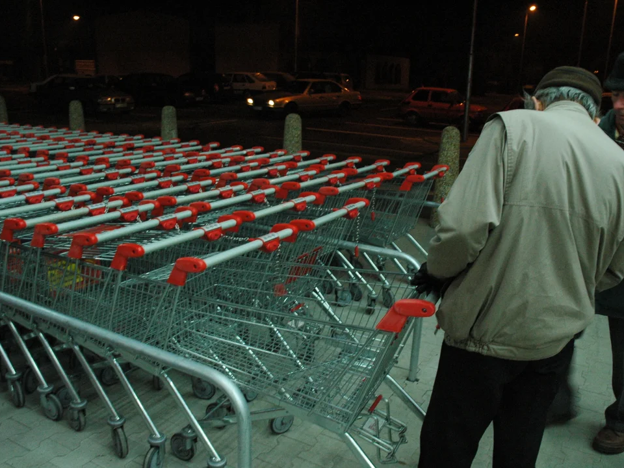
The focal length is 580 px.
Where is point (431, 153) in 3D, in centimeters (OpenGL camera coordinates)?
(290, 195, -1399)

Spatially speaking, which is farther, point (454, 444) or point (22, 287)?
point (22, 287)

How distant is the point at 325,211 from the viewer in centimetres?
413

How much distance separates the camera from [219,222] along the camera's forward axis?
2910 millimetres

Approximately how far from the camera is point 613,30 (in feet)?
75.8

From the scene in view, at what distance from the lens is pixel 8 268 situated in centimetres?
312

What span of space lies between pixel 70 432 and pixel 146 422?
69 cm

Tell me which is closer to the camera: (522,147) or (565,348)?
(522,147)

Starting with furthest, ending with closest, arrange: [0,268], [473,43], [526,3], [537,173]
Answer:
1. [526,3]
2. [473,43]
3. [0,268]
4. [537,173]

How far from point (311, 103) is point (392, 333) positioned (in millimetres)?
18973

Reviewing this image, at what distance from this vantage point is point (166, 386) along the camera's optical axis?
2.47 meters

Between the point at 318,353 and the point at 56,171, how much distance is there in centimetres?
315

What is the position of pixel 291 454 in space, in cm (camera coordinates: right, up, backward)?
(-10, -113, -297)

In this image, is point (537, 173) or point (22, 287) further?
point (22, 287)

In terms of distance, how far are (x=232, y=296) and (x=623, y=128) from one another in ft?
6.83

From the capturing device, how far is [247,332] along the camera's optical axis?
271cm

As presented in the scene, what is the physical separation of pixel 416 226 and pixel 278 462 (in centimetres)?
502

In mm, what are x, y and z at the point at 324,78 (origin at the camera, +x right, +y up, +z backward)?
(498, 6079, -22526)

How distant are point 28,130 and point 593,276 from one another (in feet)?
23.5

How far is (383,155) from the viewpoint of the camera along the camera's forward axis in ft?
44.4

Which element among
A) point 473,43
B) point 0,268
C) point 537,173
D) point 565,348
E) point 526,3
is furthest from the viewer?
point 526,3

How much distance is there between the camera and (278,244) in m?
2.67

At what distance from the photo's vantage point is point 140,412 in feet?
8.80
